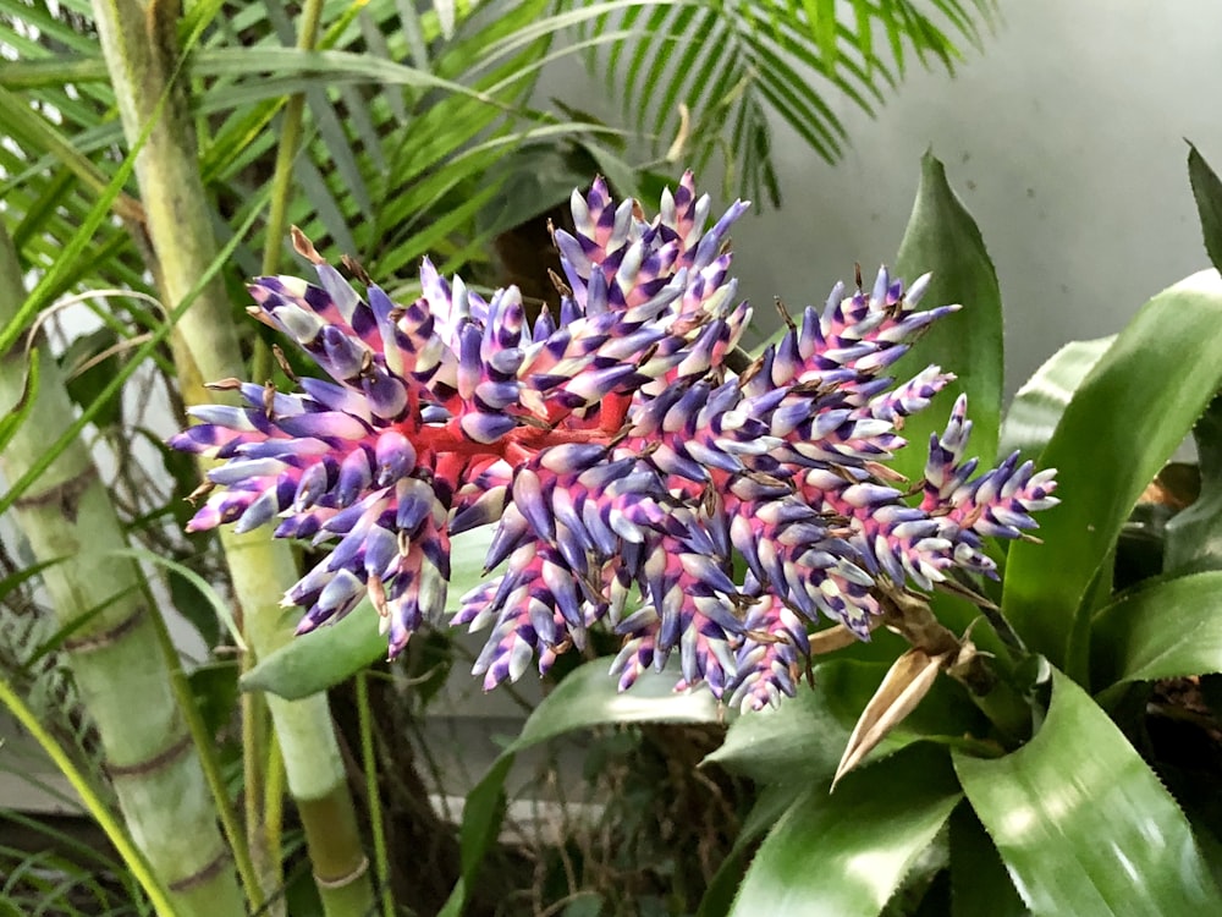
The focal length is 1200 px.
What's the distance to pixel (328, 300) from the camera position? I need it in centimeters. 28.1
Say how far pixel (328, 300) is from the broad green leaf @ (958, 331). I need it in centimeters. 31.9
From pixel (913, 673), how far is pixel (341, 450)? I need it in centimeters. 21.7
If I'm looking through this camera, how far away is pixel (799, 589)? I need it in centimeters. 30.8
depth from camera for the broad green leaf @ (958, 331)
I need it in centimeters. 51.5
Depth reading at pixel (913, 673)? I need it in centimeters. 40.0
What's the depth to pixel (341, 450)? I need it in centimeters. 27.7
